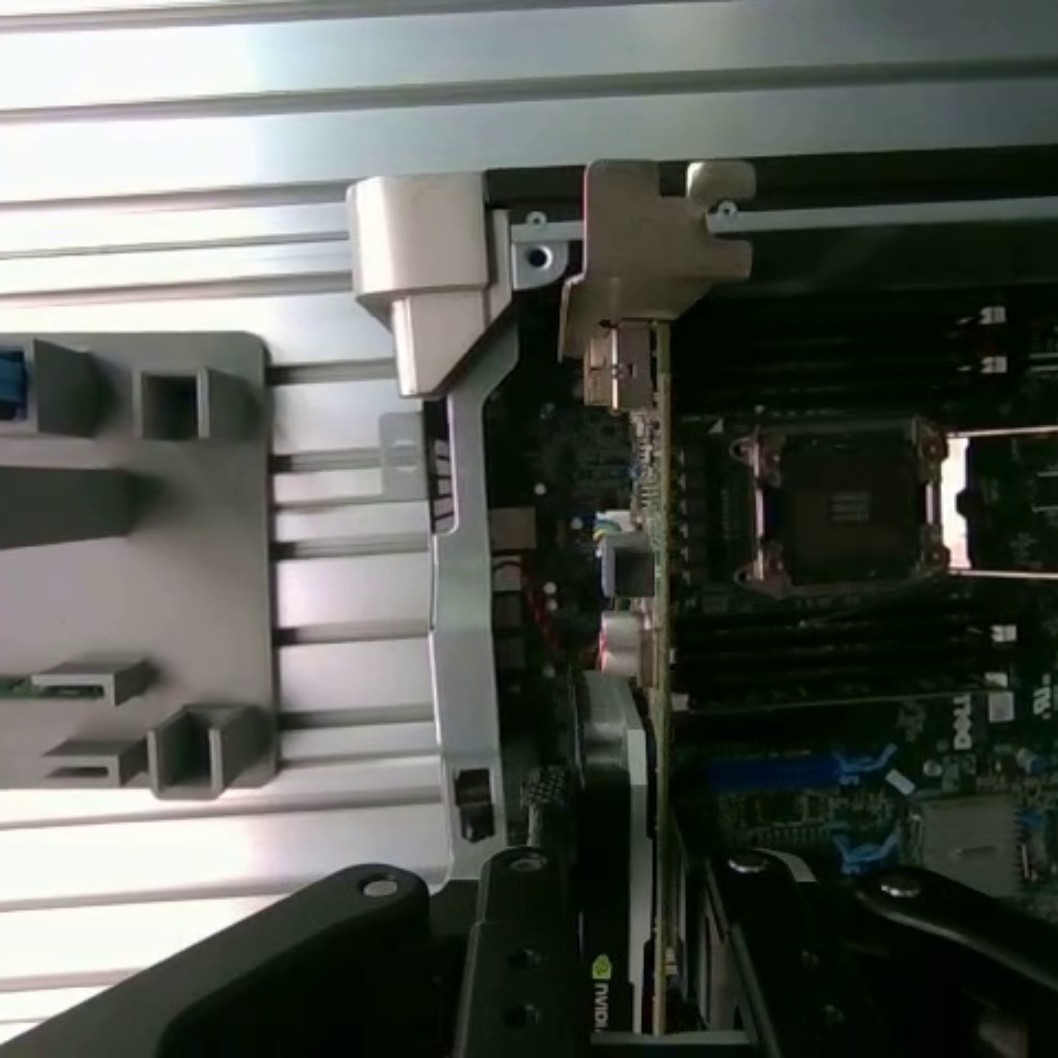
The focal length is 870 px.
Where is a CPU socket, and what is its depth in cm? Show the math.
Position in the image: (845, 490)
Opposite edges: (755, 513), (940, 502)
Span in the image = √((940 − 755)² + (513 − 502)²) = 185 px
Actual span ≈ 8.1 cm
Distance from the camera = focal length × actual span ÷ span in the image = 870 × 8.1 ÷ 185 = 38.1 cm
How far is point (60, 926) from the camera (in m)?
0.41
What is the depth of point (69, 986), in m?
0.41
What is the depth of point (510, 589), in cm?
35.6
